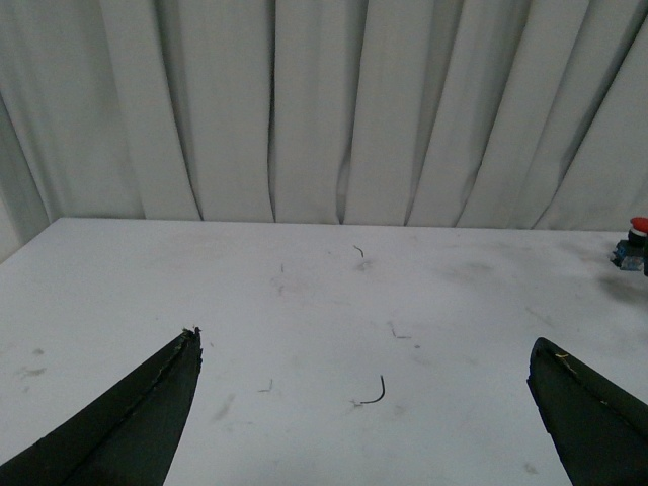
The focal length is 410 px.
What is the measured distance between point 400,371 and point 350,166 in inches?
12.83

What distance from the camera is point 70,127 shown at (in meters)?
0.58

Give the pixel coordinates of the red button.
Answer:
[638, 226]

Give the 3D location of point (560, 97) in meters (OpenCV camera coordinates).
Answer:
(0.331, -0.212, 0.561)

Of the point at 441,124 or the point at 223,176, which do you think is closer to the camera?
the point at 441,124

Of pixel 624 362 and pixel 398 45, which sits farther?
pixel 398 45

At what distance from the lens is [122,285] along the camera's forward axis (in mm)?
532

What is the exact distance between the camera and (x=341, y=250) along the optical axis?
62.7 centimetres

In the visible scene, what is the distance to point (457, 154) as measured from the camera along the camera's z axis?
61.2cm

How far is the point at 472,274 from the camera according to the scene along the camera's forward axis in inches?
23.01

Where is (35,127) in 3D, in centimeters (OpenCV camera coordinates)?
(-41.9, -17.7, 58.1)

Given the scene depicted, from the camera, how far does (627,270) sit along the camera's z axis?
24.08 inches

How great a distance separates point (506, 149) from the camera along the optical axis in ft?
1.96

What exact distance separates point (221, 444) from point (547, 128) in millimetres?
591

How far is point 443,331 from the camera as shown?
0.48 meters

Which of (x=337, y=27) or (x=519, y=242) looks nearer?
(x=337, y=27)

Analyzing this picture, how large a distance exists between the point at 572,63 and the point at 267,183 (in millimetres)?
458

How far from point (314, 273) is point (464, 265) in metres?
0.23
